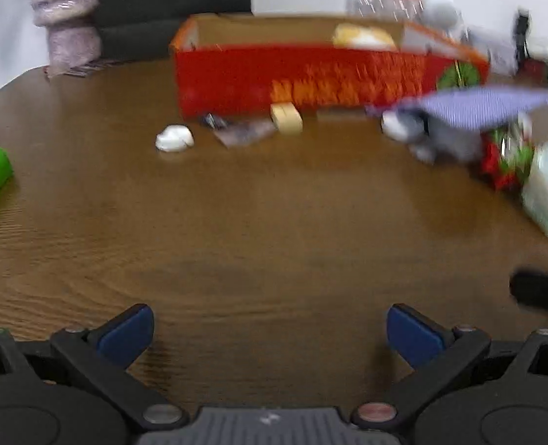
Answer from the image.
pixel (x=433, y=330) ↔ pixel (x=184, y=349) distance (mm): 103
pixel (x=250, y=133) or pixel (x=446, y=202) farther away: pixel (x=250, y=133)
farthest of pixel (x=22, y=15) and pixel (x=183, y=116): pixel (x=22, y=15)
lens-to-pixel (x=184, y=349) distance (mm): 150
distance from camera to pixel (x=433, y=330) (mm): 103
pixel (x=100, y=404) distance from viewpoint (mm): 58
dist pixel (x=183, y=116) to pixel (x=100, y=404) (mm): 301
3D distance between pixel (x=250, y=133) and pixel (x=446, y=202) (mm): 166
